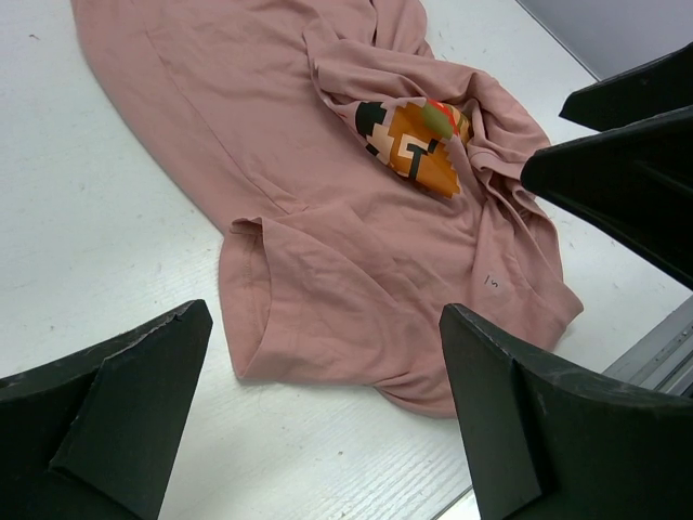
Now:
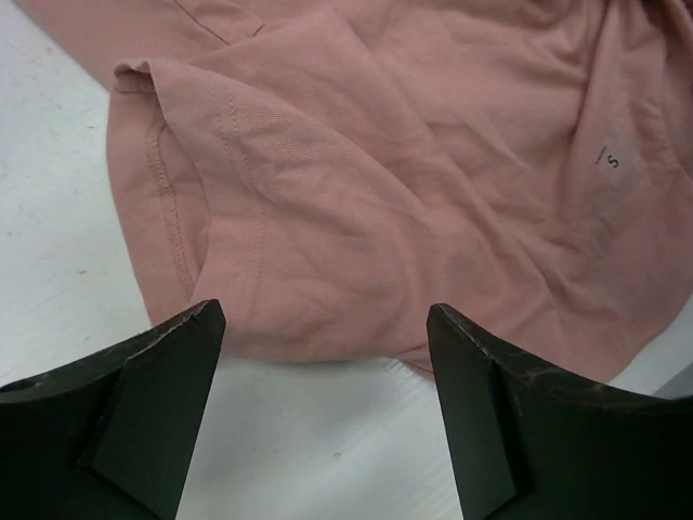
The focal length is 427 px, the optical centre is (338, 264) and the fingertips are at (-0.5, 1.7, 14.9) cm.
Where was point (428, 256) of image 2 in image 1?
[395, 325]
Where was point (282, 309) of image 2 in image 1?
[311, 350]
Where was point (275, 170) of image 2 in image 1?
[315, 273]
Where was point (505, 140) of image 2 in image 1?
[434, 269]
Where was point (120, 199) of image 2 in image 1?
[222, 287]
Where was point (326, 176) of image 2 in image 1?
[340, 278]
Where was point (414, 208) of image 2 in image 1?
[386, 299]
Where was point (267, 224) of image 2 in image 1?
[304, 305]
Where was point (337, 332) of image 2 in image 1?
[343, 364]
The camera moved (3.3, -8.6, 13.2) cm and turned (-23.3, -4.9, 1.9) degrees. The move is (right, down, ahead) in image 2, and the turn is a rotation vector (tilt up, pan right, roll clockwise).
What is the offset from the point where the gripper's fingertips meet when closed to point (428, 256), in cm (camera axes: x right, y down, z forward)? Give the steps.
In image 1: (395, 325)
Lens distortion: small
With the camera's turn undone = (395, 325) rotated by (23.3, 4.9, -1.9) degrees = (434, 145)
Shift in y = 145 − 256 = -111 px
Pixels from centre = 145 − 264 = -119 px
Depth = (focal length × move down − pixels from centre × move ahead) / shift = (427 × (-8.6) − (-119) × 13.2) / (-111) = (-3672.2 − (-1570.8)) / (-111) = -2101.4 / (-111) = 18.9 cm
Right of the camera = (x − centre x) × depth / focal length = (428 − 338) × 18.9 / 427 = 4.0 cm
Down from the camera = (y − centre y) × depth / focal length = (256 − 264) × 18.9 / 427 = -0.4 cm
Offset = (right, down, depth) − fingertips = (4.0, -0.4, 18.9) − (-0.5, 1.7, 14.9) = (4.5, -2.1, 4.0) cm
Between the fingers? no
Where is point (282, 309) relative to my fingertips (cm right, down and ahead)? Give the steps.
In image 1: (311, 350)
Lens distortion: small
With the camera's turn undone = (311, 350) rotated by (23.3, 4.9, -1.9) degrees = (348, 174)
Shift in y = 174 − 309 = -135 px
Pixels from centre = 174 − 264 = -90 px
Depth = (focal length × move down − pixels from centre × move ahead) / shift = (427 × (-8.6) − (-90) × 13.2) / (-135) = (-3672.2 − (-1188)) / (-135) = -2484.2 / (-135) = 18.4 cm
Right of the camera = (x − centre x) × depth / focal length = (282 − 338) × 18.4 / 427 = -2.4 cm
Down from the camera = (y − centre y) × depth / focal length = (309 − 264) × 18.4 / 427 = 1.9 cm
Offset = (right, down, depth) − fingertips = (-2.4, 1.9, 18.4) − (-0.5, 1.7, 14.9) = (-1.9, 0.2, 3.5) cm
Between the fingers? no
